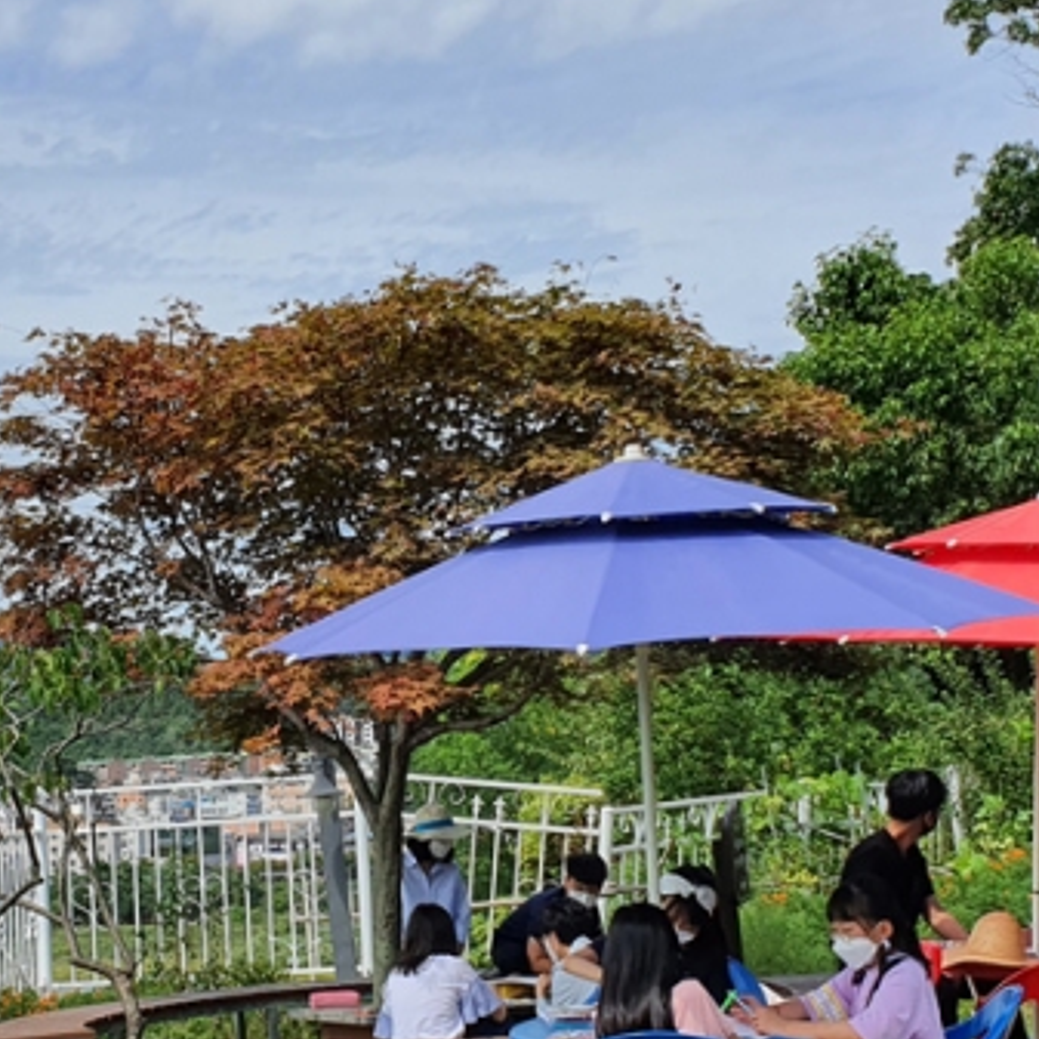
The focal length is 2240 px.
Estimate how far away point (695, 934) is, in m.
6.199
